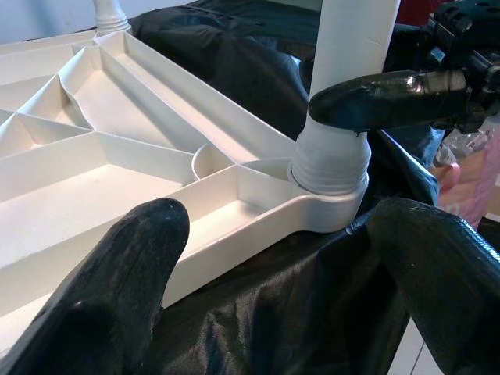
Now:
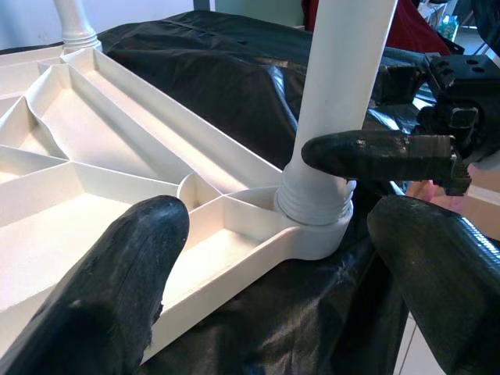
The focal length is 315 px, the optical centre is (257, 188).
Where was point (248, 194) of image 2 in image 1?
[261, 163]
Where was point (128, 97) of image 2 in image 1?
[154, 76]
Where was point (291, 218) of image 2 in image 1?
[303, 187]
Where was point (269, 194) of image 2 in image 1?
[282, 164]
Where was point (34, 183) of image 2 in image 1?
[61, 151]
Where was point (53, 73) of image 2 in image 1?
[85, 54]
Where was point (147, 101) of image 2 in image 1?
[171, 80]
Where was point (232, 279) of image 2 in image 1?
[239, 243]
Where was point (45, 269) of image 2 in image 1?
[66, 228]
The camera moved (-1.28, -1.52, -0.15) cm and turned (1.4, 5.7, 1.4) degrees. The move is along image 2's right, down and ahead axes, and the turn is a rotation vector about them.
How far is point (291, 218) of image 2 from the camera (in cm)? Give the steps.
In image 1: (303, 187)
Lens distortion: small
With the camera's turn undone = (303, 187) rotated by (-1.4, -5.7, -1.4) degrees = (271, 194)
Parallax in y = 194 − 218 = -24 px
Pixels from centre = 194 − 188 = 6 px
Depth = (focal length × move down − pixels from centre × move ahead) / parallax = (315 × (-1.52) − 6 × (-0.15)) / (-24) = (-478.8 − (-0.9)) / (-24) = -477.9 / (-24) = 19.9 cm
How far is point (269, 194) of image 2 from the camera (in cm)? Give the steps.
In image 1: (282, 164)
Lens distortion: small
With the camera's turn undone = (282, 164) rotated by (-1.4, -5.7, -1.4) degrees = (250, 172)
Parallax in y = 172 − 194 = -22 px
Pixels from centre = 172 − 188 = -16 px
Depth = (focal length × move down − pixels from centre × move ahead) / parallax = (315 × (-1.52) − (-16) × (-0.15)) / (-22) = (-478.8 − 2.4) / (-22) = -481.2 / (-22) = 21.9 cm
